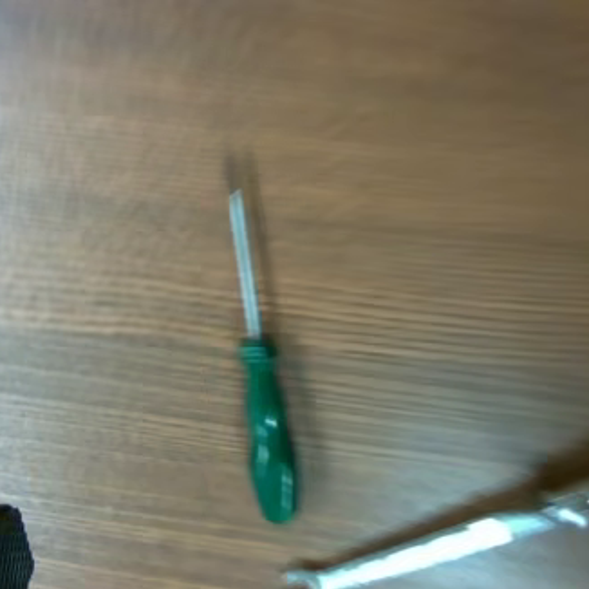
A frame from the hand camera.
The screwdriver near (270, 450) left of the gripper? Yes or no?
yes

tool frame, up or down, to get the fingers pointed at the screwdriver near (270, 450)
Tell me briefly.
Go down.

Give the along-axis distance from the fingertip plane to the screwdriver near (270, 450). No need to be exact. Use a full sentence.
The axial distance from the jaws to the screwdriver near (270, 450) is 10 cm.

